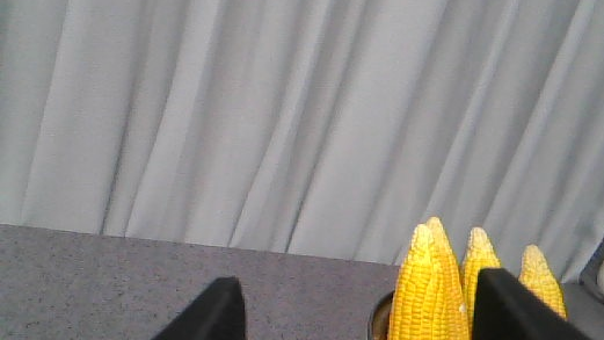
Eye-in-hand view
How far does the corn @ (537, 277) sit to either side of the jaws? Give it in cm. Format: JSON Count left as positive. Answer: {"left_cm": -16.7}
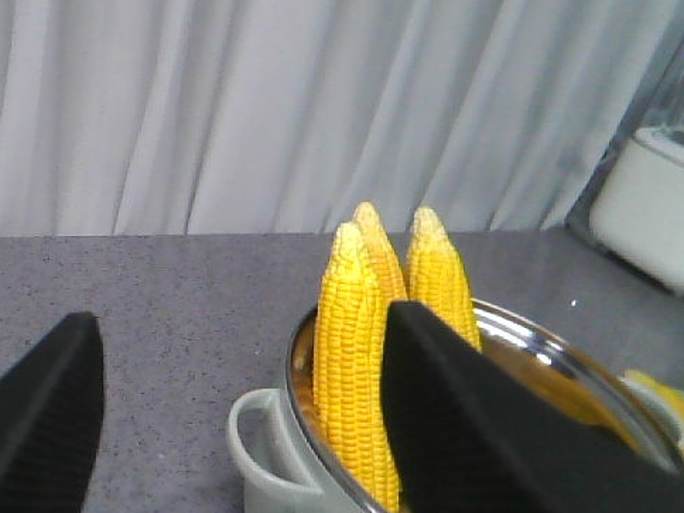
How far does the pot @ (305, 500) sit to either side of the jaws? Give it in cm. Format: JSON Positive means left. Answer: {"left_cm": -3.6}
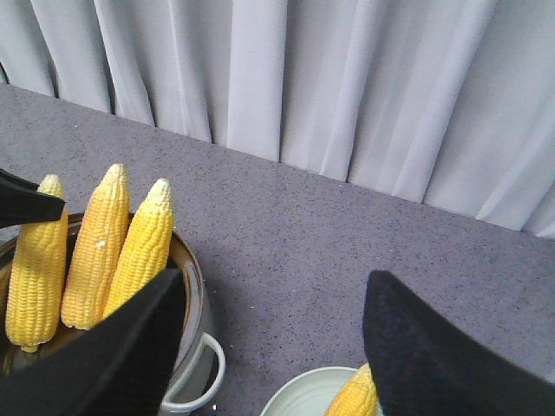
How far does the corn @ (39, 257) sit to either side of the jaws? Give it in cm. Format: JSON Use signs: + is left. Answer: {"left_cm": 23.1}
